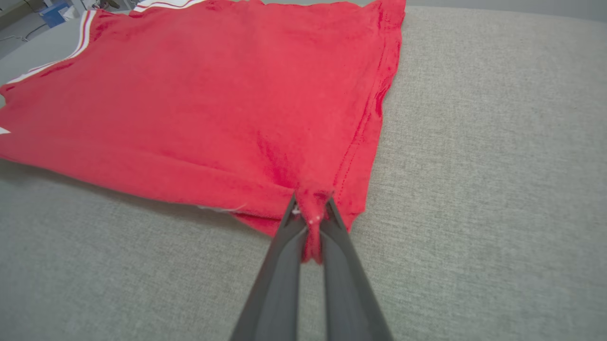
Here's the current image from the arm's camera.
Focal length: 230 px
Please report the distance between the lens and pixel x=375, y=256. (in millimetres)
~128 millimetres
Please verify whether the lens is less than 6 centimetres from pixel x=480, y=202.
no
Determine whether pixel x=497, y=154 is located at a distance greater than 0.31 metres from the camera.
no
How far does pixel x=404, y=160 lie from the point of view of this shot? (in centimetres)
~15.5 centimetres
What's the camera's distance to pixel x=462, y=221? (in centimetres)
~13.1 centimetres
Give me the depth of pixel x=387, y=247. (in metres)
~0.130 metres
